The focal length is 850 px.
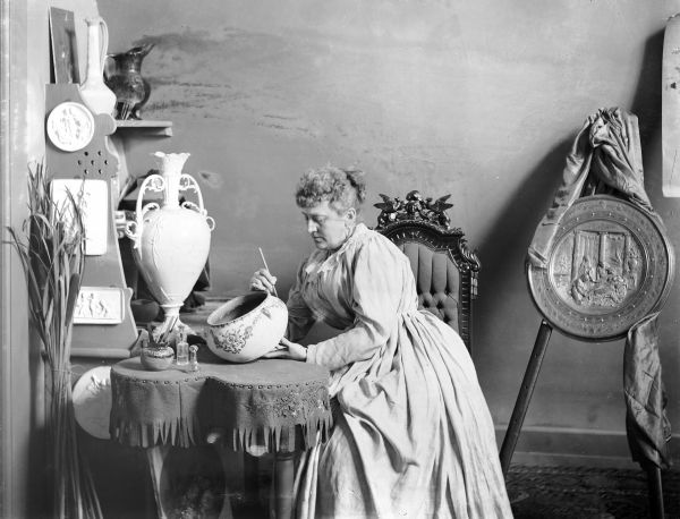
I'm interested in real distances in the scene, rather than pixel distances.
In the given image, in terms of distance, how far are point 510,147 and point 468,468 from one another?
1.69 m

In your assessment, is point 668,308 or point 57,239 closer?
point 57,239

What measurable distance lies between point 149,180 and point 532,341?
1.95 meters

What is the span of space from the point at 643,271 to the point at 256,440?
1821 mm

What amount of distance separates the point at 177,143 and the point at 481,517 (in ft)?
7.28

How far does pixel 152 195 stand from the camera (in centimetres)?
368

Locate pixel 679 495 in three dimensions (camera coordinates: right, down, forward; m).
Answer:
(1.49, 1.03, 3.73)

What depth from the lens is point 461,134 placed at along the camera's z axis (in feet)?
13.1

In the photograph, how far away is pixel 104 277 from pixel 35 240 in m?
0.29

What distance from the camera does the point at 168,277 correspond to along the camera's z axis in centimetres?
323

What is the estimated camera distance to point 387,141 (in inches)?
159

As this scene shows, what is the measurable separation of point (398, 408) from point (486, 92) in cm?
175

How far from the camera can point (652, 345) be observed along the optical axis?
347 centimetres

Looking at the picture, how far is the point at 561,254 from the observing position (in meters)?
3.63

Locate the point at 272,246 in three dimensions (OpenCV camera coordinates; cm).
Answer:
(-32, -6, 407)

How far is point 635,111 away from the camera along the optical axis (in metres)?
3.91

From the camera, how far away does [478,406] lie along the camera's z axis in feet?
9.98

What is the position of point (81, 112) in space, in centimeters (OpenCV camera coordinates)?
(-99, -56, 325)

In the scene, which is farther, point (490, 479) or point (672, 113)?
point (672, 113)

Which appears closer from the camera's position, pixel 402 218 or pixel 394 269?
pixel 394 269

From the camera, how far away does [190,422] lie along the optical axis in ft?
8.75
